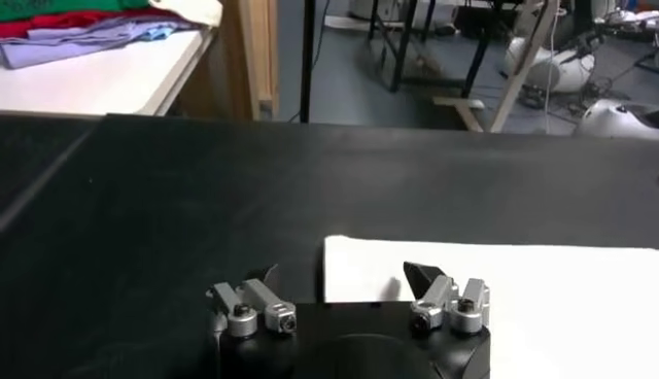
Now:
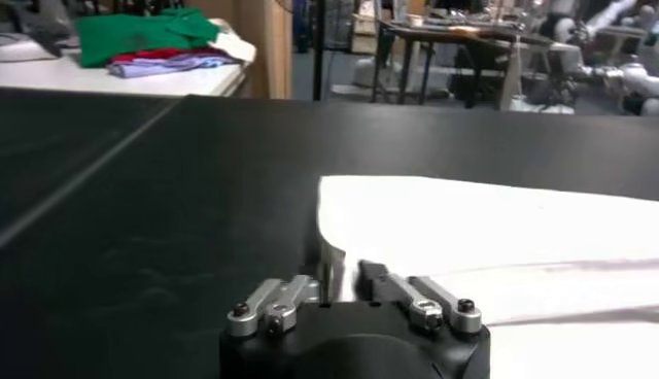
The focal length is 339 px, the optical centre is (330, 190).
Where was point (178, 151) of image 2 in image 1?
[53, 305]
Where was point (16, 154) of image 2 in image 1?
out of view
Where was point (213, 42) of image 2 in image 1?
[156, 1]
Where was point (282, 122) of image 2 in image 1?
[254, 189]
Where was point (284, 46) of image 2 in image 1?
out of view
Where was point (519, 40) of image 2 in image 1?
out of view
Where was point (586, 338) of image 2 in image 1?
out of view
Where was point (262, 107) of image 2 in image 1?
[222, 147]
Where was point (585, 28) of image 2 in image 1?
out of view
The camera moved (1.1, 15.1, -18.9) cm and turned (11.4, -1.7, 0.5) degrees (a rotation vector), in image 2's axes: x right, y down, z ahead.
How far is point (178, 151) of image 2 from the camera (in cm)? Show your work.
Same point in image 1: (53, 305)
Lens distortion: small
Corrected for the turn = (53, 305) rotated by (-11.4, 1.7, -0.5) degrees = (46, 385)
Shift in y = 385 - 151 = 234 px
Pixels from centre = 385 - 190 = 195 px
Depth = (focal length * move down - pixels from centre * move ahead) / shift = (339 * 15.1 - 195 * (-18.9)) / 234 = (5118.9 - (-3685.5)) / 234 = 8804.4 / 234 = 37.6 cm
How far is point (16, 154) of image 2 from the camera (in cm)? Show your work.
Same point in image 1: out of view, so can't triangulate
Depth by eye ≈ 35.0 cm
